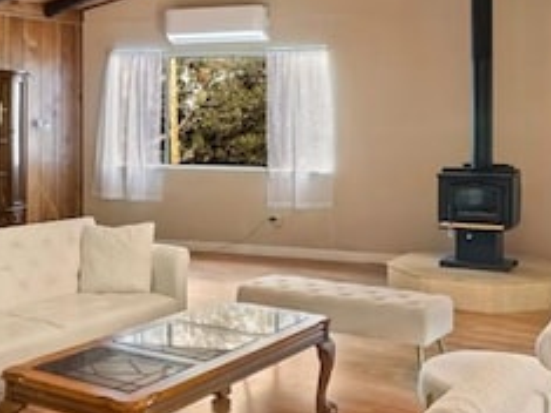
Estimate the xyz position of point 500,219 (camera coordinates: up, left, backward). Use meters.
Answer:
(-0.09, -1.79, -6.34)

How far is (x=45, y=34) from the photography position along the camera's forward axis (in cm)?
866

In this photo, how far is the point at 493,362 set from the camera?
9.69 feet

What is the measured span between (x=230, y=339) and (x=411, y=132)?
4.68 meters

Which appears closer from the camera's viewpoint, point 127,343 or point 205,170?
point 127,343

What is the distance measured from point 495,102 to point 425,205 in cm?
118

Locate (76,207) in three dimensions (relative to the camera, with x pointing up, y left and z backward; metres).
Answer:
(0.00, 2.36, -9.29)

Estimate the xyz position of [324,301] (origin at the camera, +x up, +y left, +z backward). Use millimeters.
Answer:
(-500, -264, -4303)

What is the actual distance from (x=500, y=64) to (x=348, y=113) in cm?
156

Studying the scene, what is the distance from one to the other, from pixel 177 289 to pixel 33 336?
0.98m

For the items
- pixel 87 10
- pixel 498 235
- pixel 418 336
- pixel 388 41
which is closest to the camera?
pixel 418 336

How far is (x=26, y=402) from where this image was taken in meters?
2.87

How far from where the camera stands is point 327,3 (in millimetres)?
7848

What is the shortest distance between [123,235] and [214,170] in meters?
4.21

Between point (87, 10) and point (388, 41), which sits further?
point (87, 10)

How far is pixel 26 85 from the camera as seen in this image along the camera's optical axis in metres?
8.06

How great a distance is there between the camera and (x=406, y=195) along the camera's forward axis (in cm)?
770

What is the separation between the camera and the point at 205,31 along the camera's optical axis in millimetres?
8225

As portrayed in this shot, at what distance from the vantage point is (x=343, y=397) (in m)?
4.04

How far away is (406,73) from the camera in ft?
24.8

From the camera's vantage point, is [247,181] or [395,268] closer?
[395,268]

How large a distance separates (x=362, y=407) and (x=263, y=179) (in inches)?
185

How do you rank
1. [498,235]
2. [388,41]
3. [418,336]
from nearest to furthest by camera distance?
1. [418,336]
2. [498,235]
3. [388,41]
